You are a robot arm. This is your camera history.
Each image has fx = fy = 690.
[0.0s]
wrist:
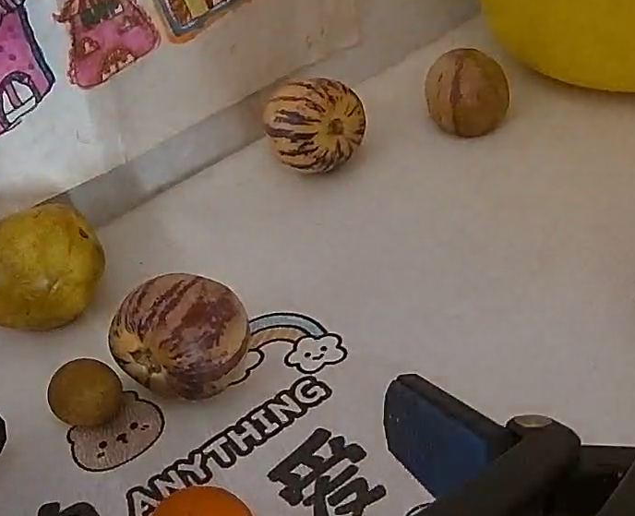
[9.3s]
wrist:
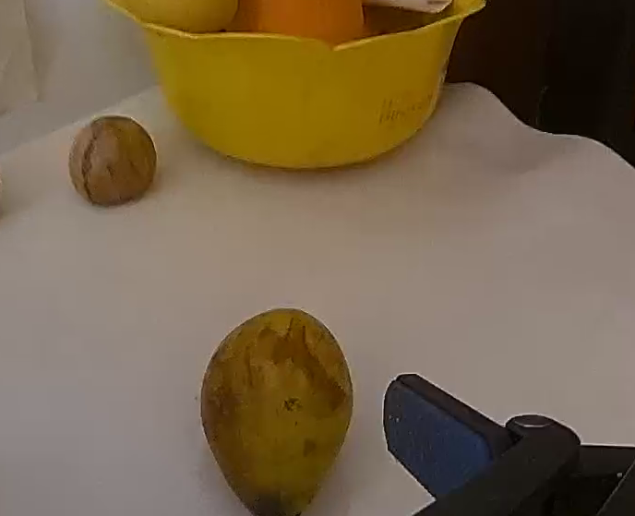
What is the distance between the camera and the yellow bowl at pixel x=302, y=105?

33.3 cm

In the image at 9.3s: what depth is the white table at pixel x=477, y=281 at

32.4 cm

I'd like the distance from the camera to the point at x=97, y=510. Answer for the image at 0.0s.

22.8 cm

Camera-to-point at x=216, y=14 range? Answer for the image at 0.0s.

34.2 cm

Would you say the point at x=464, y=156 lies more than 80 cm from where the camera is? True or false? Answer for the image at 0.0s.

false

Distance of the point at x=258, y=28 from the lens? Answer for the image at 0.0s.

36.5 cm

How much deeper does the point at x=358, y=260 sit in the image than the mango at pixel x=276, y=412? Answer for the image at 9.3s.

12.0 cm

